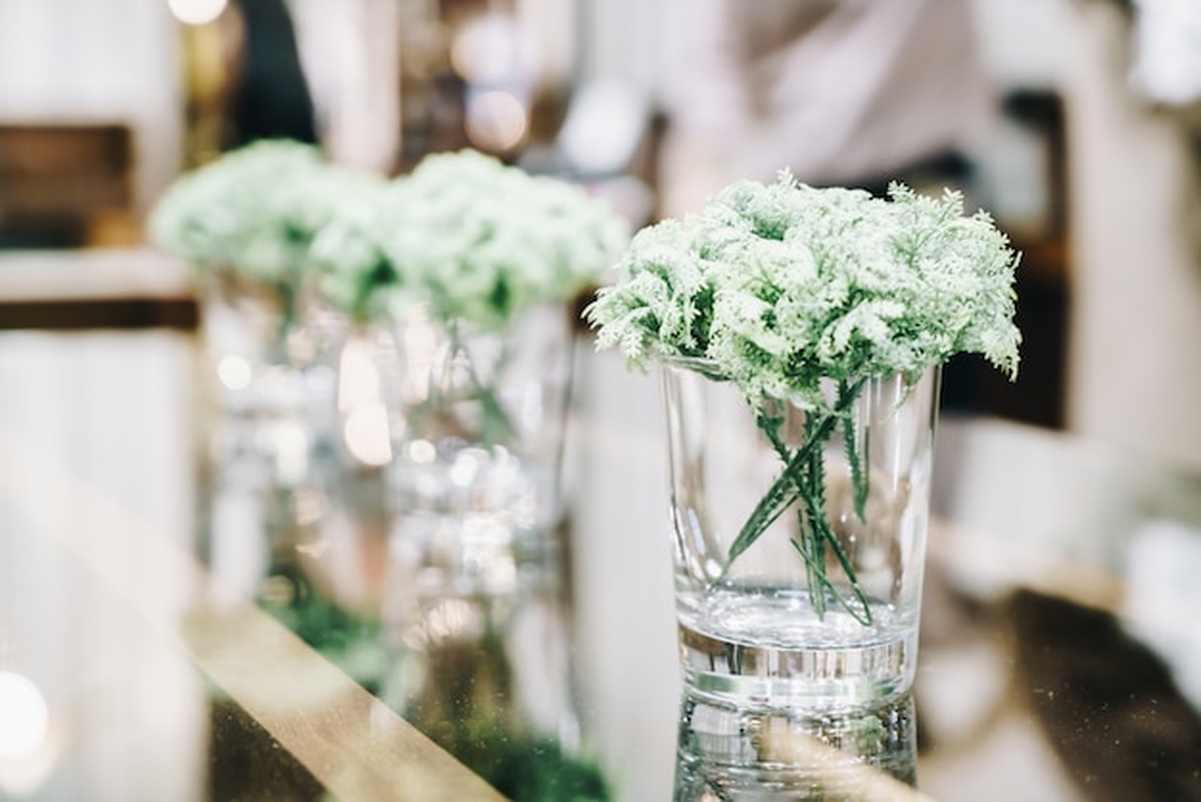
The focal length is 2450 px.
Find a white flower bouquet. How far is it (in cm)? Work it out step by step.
Pixel: (812, 319)
Edge pixels: (601, 346), (1012, 284)
Size in the image = sqrt((1012 - 601)**2 + (346 - 284)**2) = 416 px
True size ~ 12.9 cm
Distance = focal length * true size / size in the image = 2450 * 12.9 / 416 = 76.0 cm
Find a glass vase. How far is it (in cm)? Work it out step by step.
Pixel: (800, 542)
Edge pixels: (797, 407), (797, 714)
Size in the image = 714 - 407 = 307 px
True size ~ 10.0 cm
Distance = focal length * true size / size in the image = 2450 * 10.0 / 307 = 79.8 cm
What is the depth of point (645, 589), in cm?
100.6
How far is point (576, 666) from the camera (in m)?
0.88
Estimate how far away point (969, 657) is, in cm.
89.0
